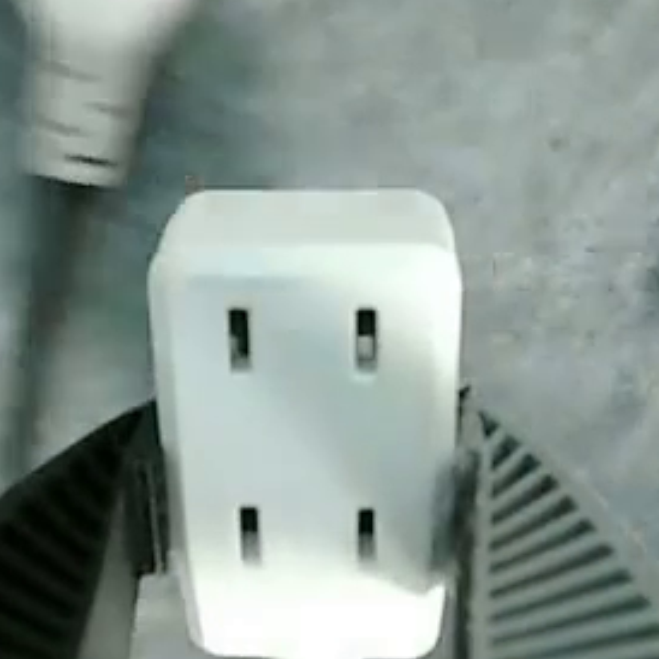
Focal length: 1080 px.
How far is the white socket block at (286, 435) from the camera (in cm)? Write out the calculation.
Actual span ≈ 3.3 cm
Opposite edges: (162, 435), (455, 435)
Apparent span = 455 − 162 = 293 px
Distance from the camera = focal length × actual span / apparent span = 1080 × 3.3 / 293 = 12.2 cm
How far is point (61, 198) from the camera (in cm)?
19.2
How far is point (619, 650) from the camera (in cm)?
9.0
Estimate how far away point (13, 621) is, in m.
0.098
